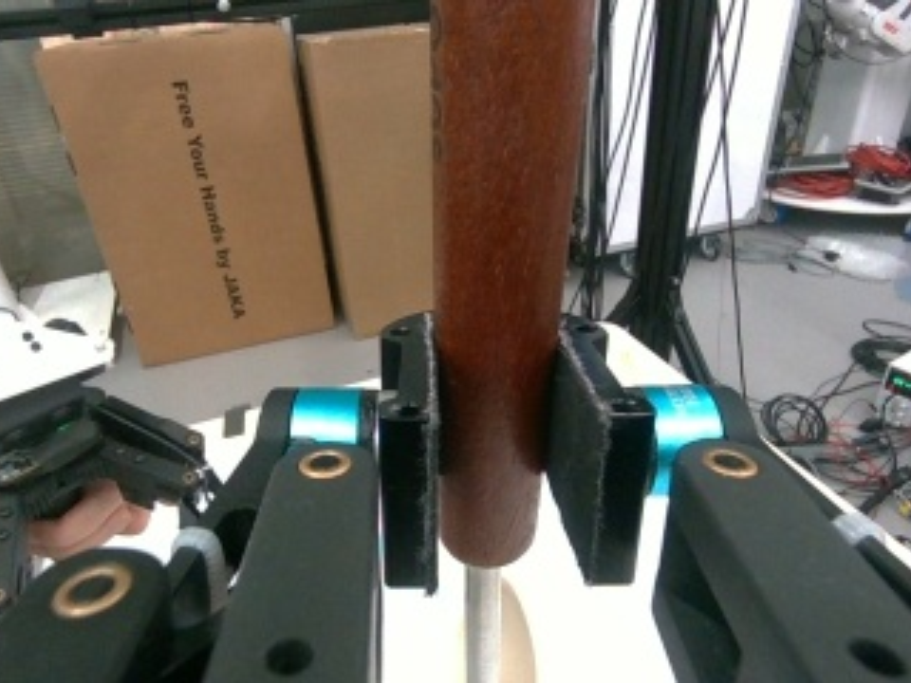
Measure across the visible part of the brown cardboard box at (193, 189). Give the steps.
Physical size ≈ 61.2 cm
Edge pixels: (87, 207), (309, 170)
Apparent size = √((309 − 87)² + (207 − 170)²) = 225 px
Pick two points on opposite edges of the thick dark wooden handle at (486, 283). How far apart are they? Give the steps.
Physical size ≈ 1.8 cm
Edge pixels: (436, 283), (562, 283)
Apparent size = 562 − 436 = 126 px
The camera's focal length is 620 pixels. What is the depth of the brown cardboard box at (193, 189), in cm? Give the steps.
Depth = focal length × physical size / apparent size = 620 × 61.2 / 225 = 168.6 cm
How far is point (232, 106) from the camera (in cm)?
167.1
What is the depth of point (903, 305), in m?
1.946
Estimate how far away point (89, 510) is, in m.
0.316
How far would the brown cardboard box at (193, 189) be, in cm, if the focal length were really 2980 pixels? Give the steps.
Depth = focal length × physical size / apparent size = 2980 × 61.2 / 225 = 810.6 cm
